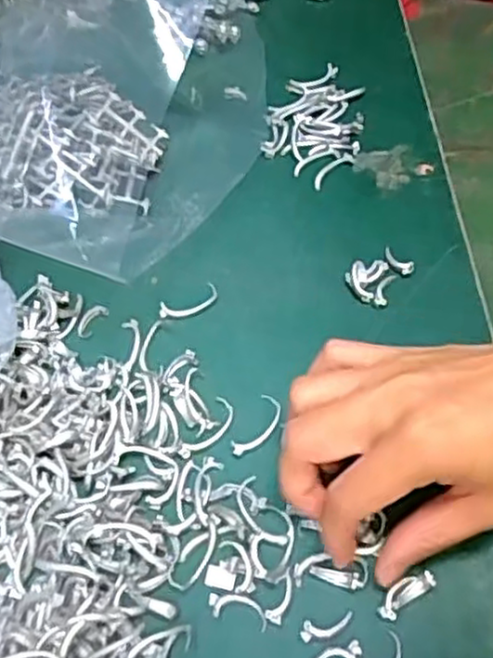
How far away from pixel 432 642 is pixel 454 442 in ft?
0.287

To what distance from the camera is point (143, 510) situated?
0.321 meters

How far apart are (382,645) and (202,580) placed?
0.075m

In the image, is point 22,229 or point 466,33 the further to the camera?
point 466,33

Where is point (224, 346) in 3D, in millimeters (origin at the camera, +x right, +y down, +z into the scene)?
(-11, 8, 363)

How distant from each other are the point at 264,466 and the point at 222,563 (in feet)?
0.143

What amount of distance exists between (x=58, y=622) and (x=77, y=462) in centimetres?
6.6

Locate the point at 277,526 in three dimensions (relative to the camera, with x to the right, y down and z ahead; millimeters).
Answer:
(14, 83, 315)

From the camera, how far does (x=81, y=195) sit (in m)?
0.408

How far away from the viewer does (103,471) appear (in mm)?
328

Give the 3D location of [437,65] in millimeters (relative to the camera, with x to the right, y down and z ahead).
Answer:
(422, -580, 1514)

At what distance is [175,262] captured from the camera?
1.259 feet

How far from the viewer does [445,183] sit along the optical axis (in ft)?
1.305

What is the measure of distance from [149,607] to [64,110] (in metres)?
0.282

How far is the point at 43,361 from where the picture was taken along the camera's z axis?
0.365 m

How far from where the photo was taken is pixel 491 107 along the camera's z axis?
1440 mm

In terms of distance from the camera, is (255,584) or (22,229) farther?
(22,229)

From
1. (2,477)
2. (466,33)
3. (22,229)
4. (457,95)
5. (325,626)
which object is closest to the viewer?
(325,626)

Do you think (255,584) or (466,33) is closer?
(255,584)

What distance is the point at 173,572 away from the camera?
30.8 cm

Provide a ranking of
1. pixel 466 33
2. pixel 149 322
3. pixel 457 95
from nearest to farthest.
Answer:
1. pixel 149 322
2. pixel 457 95
3. pixel 466 33

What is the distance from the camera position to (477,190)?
4.367 ft

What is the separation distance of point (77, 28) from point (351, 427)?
369 millimetres
